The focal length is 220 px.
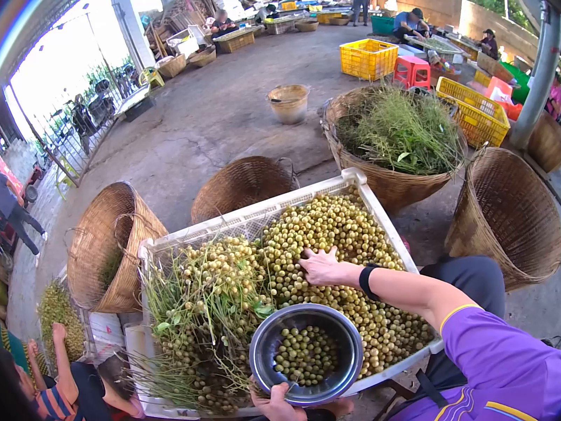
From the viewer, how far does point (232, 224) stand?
0.673 meters

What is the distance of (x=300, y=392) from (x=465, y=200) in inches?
28.44

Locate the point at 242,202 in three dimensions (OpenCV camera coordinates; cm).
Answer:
(-19.7, -4.1, 110.2)

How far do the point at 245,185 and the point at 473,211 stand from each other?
1.045 metres

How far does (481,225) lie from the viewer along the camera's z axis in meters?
0.419

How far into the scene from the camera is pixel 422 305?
0.899 ft

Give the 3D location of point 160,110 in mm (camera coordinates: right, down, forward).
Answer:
(-1493, -1203, 2150)

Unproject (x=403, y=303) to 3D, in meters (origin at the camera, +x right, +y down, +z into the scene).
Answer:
(0.211, 0.164, 0.306)

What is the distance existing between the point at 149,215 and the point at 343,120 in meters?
0.951

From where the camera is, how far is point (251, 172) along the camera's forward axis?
1.111 metres

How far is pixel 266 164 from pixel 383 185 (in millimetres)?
576

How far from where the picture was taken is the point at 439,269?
1.566 ft

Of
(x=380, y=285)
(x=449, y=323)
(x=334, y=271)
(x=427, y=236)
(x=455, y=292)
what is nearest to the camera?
(x=449, y=323)

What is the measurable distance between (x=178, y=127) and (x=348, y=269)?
2055 mm

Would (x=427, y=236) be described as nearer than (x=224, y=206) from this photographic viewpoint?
Yes

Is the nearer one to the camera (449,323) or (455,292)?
(449,323)

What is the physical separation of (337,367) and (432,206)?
926 mm

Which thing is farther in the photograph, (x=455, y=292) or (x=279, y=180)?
(x=279, y=180)

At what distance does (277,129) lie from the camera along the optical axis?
138.2 cm

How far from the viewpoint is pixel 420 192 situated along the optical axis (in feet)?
2.034

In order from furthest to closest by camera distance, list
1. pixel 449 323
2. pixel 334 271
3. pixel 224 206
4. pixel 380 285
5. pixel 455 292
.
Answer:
pixel 224 206
pixel 334 271
pixel 380 285
pixel 455 292
pixel 449 323

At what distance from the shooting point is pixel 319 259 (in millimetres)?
505

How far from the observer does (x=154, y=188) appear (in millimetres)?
1419
